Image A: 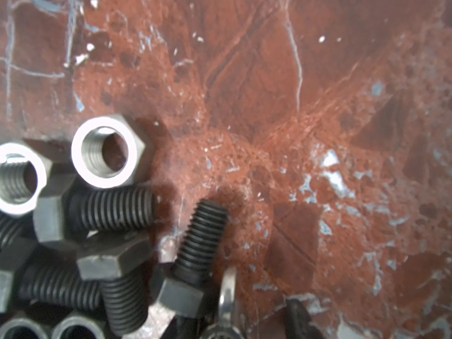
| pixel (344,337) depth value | 9.4 cm |
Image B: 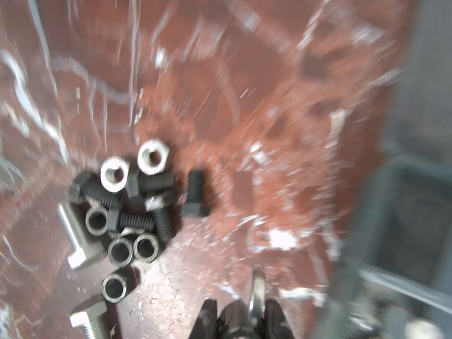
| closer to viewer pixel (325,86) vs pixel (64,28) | Pixel (325,86) |
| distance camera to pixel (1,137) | 22.9 cm |
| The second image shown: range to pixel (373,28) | 18.5 cm |
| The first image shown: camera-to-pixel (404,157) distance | 8.9 cm |
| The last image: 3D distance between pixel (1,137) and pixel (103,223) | 12.6 cm |
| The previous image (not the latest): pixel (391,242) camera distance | 9.1 cm |
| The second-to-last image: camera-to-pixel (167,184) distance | 9.7 cm |
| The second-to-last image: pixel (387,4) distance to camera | 8.8 cm |
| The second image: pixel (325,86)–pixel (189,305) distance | 19.7 cm |
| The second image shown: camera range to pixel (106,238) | 20.5 cm |
